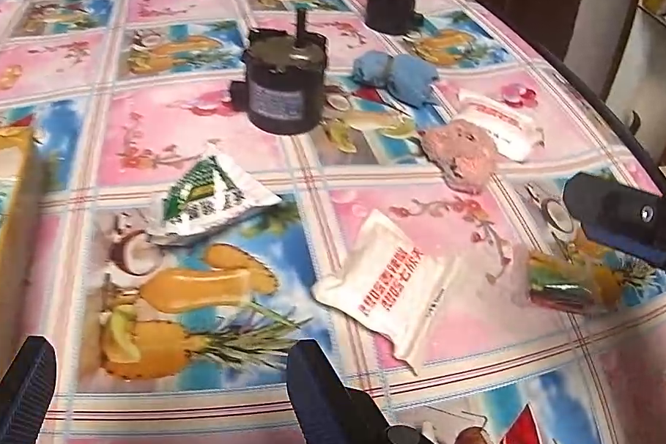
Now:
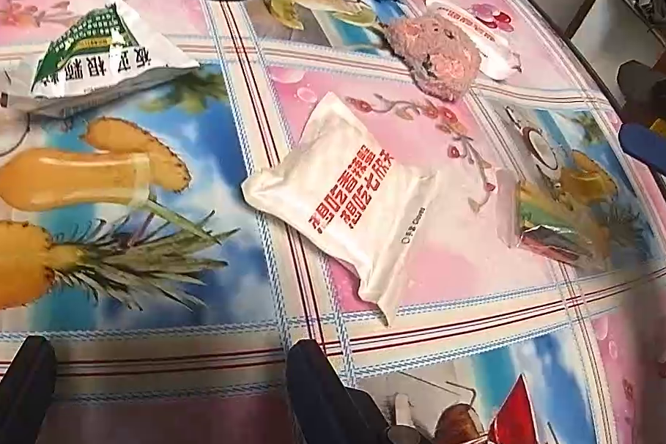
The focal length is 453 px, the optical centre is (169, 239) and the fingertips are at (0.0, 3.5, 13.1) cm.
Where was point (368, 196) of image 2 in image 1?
[401, 285]
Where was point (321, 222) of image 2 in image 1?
[367, 308]
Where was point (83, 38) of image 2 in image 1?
[196, 187]
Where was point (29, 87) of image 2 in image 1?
[161, 224]
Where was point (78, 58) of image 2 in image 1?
[195, 203]
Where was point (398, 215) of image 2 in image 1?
[425, 296]
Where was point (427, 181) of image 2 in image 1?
[449, 267]
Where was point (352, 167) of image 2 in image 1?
[389, 266]
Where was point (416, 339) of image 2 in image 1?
[438, 383]
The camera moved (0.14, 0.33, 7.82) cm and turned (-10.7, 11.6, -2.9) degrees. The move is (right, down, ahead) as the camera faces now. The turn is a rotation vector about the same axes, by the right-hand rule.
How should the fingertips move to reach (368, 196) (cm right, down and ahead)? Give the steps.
In image 1: (401, 285)
Lens distortion: too large to triangulate
Depth by eye ≈ 15.4 cm
Right of the camera ≈ 7.3 cm
Down from the camera ≈ -1.6 cm
From the fingertips = (right, down, depth) − fingertips = (7.3, -1.6, 15.4) − (0.0, 3.5, 13.1) = (7.3, -5.1, 2.3) cm
Between the fingers? no
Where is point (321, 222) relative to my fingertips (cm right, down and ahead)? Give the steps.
In image 1: (367, 308)
Lens distortion: too large to triangulate
Depth by eye ≈ 14.7 cm
Right of the camera ≈ 5.1 cm
Down from the camera ≈ -0.6 cm
From the fingertips = (right, down, depth) − fingertips = (5.1, -0.6, 14.7) − (0.0, 3.5, 13.1) = (5.1, -4.1, 1.6) cm
Between the fingers? no
